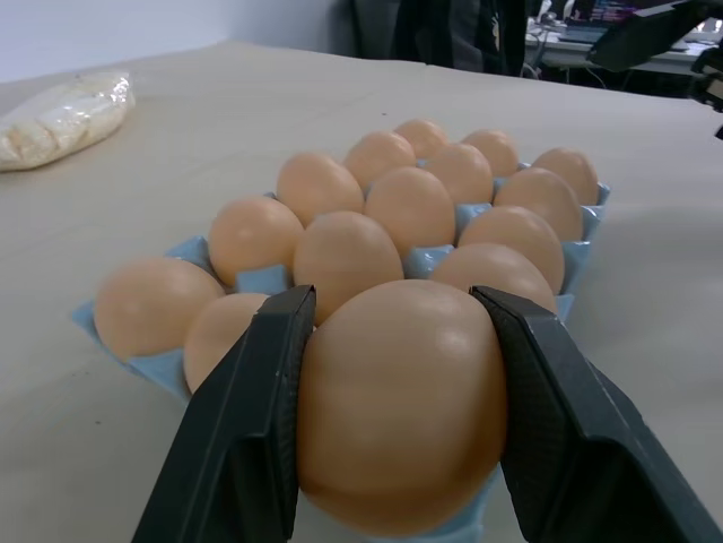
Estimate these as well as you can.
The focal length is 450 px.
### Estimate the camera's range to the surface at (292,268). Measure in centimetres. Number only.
17.8

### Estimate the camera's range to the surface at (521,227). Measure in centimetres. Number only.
17.8

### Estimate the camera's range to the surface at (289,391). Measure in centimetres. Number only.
6.9

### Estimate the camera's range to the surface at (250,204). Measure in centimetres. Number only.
18.4

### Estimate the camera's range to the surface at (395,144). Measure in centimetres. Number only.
22.4

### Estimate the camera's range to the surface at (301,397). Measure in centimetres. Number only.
7.7

